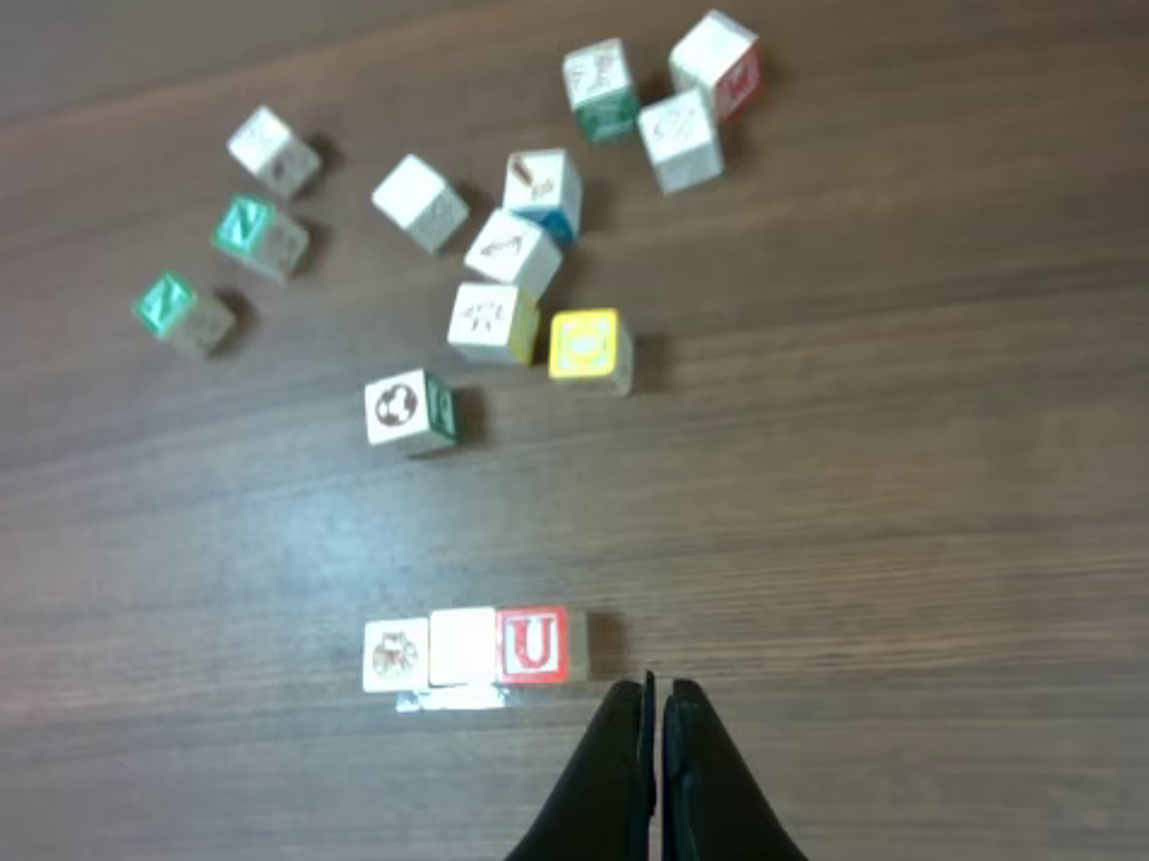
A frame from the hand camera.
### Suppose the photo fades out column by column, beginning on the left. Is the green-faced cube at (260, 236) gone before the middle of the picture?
yes

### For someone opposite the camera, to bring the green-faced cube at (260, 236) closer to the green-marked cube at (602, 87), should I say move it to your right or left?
left

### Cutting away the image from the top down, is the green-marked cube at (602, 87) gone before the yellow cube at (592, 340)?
yes

